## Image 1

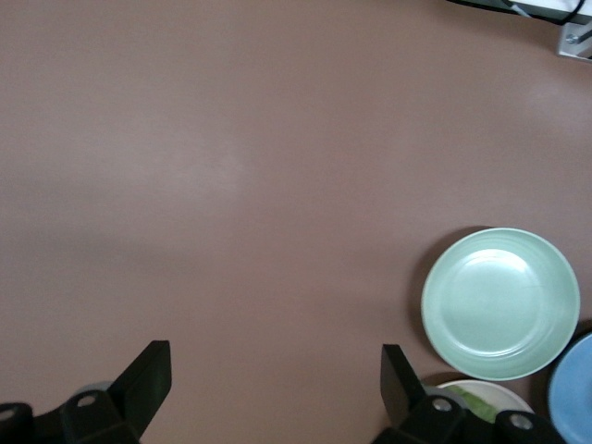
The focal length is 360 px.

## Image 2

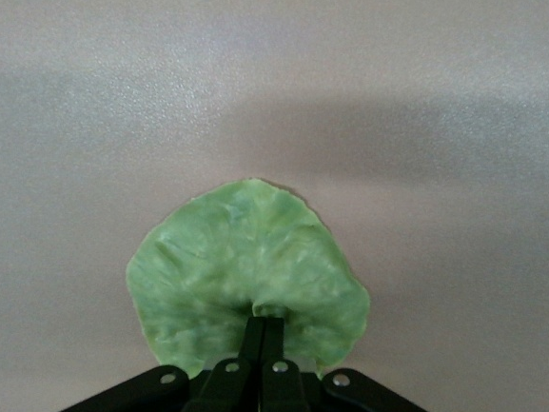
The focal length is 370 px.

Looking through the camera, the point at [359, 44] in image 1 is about 18.3 inches away.
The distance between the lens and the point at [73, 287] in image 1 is 19.3 inches.
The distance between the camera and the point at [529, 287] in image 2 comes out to 6.2 inches.
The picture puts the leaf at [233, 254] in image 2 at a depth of 5.9 inches.
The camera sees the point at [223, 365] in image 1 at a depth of 19.3 inches.
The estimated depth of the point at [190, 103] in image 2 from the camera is 5.7 inches.
